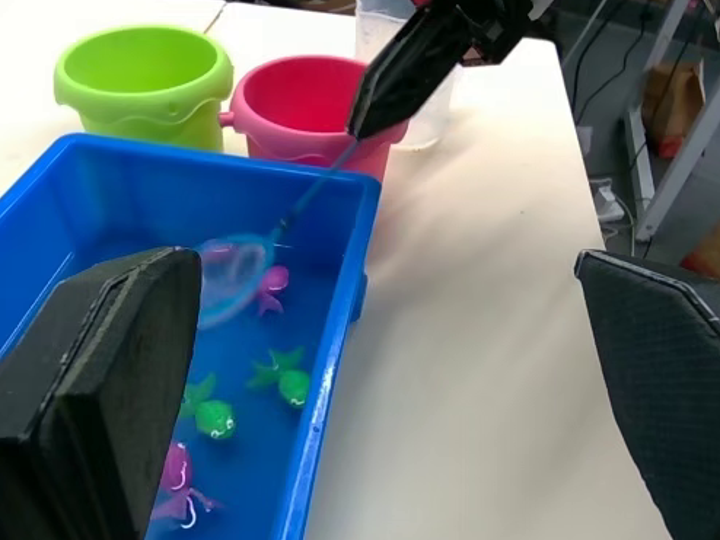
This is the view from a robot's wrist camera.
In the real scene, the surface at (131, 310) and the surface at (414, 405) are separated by 23.7 cm, point to point.
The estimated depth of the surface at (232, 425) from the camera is 25.4 cm.
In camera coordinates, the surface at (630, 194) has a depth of 159.8 cm.
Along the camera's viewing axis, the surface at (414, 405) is 28.7 cm out.
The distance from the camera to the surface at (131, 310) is 6.5 cm.
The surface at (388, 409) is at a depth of 28.3 cm.
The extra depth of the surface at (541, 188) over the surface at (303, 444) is 26.3 cm.
